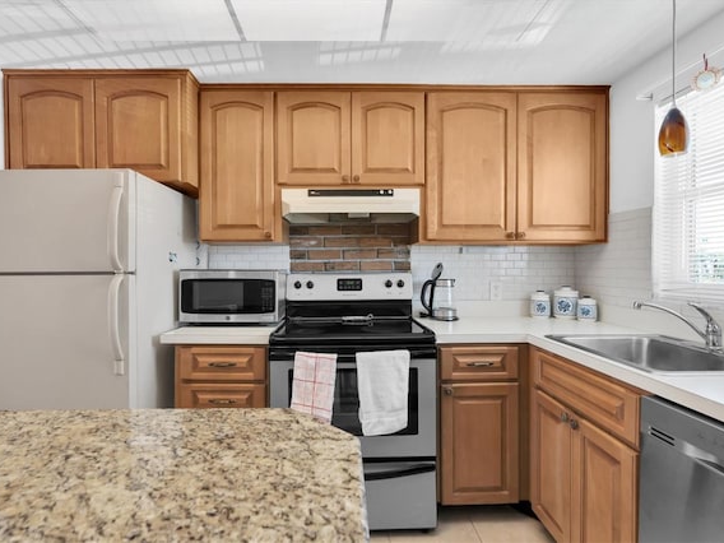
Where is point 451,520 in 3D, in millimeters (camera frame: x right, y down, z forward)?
(435, 1210, 2197)

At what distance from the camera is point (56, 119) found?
2.26 metres

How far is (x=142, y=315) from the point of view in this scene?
6.61ft

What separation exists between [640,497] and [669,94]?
173cm

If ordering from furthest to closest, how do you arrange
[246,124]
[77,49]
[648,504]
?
[246,124]
[77,49]
[648,504]

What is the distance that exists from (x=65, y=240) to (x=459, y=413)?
1.94 m

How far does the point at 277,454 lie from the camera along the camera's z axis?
0.65 m

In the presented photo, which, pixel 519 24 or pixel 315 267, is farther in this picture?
pixel 315 267

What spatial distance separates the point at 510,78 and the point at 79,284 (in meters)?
2.34

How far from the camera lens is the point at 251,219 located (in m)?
2.45

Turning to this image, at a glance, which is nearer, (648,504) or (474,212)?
(648,504)

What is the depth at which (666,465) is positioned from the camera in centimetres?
127

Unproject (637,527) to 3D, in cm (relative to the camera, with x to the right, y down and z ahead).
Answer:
(84, 78, 139)

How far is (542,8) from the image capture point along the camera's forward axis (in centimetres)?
171

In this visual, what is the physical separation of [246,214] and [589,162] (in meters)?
1.92

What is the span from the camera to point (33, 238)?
191 cm

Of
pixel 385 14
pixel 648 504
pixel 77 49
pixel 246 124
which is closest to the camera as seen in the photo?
pixel 648 504

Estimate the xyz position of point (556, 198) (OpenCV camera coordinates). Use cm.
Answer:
(108, -41, 254)

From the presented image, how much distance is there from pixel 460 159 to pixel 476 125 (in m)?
0.21

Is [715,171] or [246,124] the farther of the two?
[246,124]

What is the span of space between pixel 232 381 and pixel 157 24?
5.10 ft

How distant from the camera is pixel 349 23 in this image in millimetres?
1735

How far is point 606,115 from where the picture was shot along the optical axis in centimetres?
254
